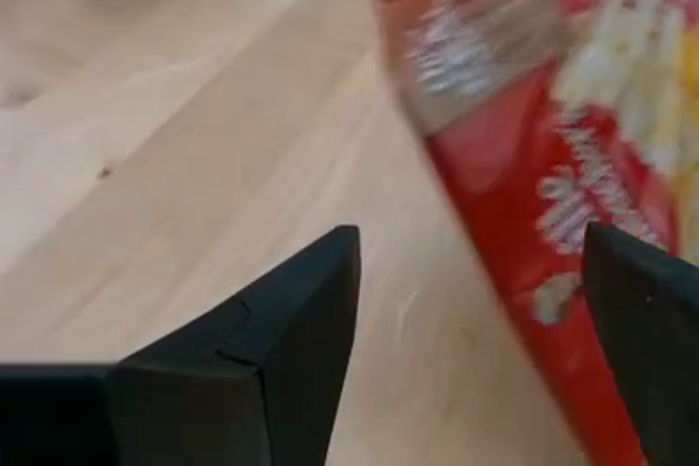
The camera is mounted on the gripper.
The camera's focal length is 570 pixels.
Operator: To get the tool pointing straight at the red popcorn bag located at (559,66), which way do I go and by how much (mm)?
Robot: right 23, up 29
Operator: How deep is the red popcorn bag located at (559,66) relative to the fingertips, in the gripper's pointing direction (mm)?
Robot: 42
